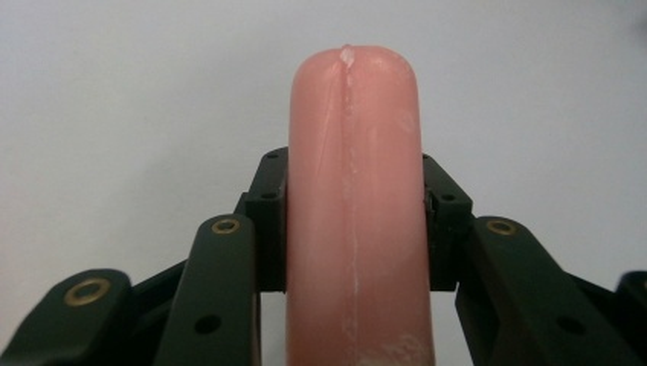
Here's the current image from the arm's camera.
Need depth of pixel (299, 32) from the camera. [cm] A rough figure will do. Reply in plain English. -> 21 centimeters or so.
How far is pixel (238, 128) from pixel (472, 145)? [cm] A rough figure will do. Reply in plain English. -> That's roughly 13 centimeters.
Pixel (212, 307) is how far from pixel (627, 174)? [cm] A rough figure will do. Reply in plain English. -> That's roughly 24 centimeters.
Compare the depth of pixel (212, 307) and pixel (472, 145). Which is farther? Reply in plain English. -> Pixel (472, 145), by depth.
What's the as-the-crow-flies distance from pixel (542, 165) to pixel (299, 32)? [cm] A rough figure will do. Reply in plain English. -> 16 centimeters
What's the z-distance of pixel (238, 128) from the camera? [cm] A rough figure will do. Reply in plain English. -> Pixel (238, 128) sits about 18 centimeters away.
